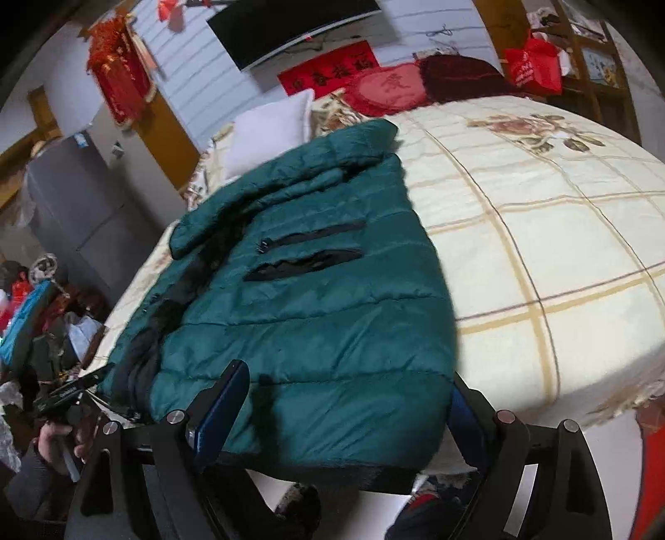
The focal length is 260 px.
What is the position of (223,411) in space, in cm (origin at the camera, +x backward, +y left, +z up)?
(-8.2, 4.1, -4.3)

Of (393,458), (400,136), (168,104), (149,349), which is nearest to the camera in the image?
(393,458)

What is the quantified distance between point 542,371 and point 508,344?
0.083ft

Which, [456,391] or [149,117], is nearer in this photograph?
[456,391]

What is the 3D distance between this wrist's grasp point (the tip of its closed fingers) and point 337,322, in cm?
2.3

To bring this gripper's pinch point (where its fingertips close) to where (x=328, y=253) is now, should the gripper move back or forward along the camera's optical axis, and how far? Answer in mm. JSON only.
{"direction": "forward", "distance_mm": 63}

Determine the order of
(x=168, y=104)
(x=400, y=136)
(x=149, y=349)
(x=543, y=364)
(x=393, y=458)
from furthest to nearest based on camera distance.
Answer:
(x=168, y=104), (x=400, y=136), (x=149, y=349), (x=543, y=364), (x=393, y=458)

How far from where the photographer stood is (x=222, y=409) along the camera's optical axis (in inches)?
3.17

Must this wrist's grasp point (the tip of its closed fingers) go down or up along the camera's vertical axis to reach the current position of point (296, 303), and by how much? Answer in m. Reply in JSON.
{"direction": "up", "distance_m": 0.031}

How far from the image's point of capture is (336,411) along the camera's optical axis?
9.6cm

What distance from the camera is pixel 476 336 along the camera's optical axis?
4.91 inches

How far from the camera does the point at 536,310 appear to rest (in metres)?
0.114

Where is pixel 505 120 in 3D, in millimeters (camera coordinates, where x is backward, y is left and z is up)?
(-340, -345, 353)

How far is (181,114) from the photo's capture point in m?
1.059

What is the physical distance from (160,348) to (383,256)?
0.205 metres

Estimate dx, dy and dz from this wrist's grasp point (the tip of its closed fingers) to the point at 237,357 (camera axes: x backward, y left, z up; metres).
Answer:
(-0.020, 0.062, -0.003)

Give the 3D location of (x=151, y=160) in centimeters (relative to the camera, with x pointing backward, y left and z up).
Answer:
(-124.3, 125.7, 92.1)

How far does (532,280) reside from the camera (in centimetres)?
12.6

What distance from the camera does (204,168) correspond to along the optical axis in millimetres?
1068

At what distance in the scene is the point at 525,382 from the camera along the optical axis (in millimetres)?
95

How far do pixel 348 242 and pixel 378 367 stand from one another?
114 mm

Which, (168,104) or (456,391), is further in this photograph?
(168,104)

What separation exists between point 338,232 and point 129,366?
23.9 centimetres

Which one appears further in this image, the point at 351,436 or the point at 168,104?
the point at 168,104

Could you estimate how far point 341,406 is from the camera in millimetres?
97

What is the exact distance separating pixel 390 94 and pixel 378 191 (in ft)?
3.410

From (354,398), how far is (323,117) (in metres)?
1.252
